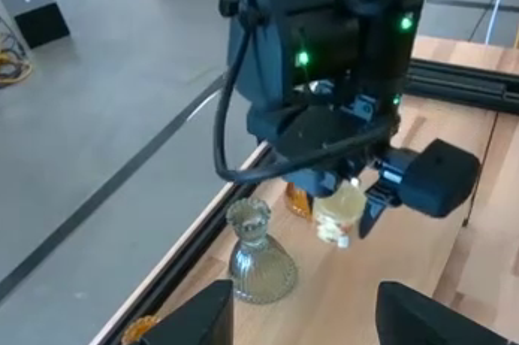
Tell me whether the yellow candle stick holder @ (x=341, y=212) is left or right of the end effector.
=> right
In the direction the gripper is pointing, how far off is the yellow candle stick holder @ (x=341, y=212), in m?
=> ~0.299 m
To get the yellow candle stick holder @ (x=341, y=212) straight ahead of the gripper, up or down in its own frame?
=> down
